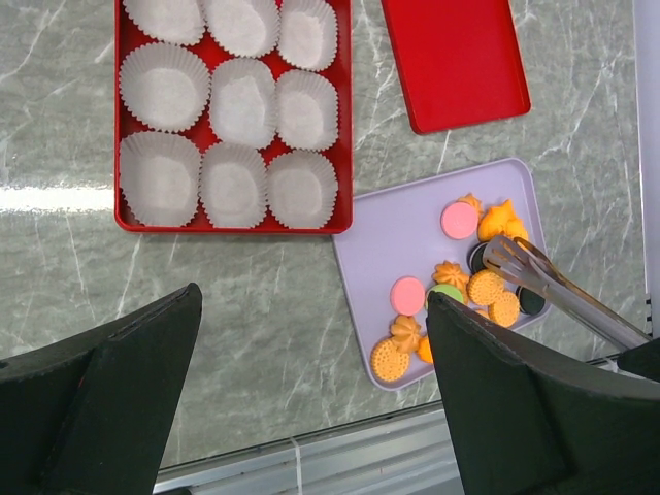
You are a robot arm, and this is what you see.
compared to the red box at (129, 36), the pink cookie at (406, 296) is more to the right in this shot.
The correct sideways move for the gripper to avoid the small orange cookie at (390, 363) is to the left.
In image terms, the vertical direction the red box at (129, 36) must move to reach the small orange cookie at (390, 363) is down.
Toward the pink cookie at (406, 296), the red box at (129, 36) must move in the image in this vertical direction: down.
